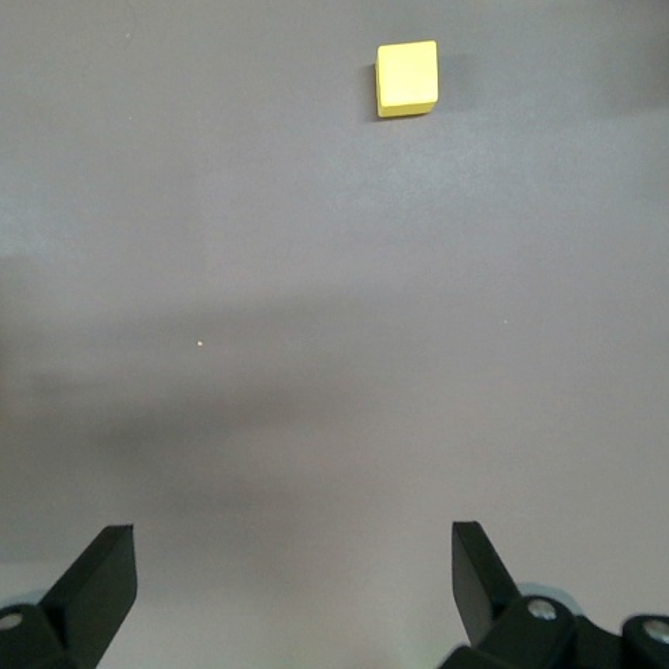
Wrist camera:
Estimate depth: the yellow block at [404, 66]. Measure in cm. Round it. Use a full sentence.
The distance between the lens and the yellow block at [404, 66] is 46 centimetres.
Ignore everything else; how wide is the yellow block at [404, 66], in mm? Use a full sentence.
The yellow block at [404, 66] measures 51 millimetres across.
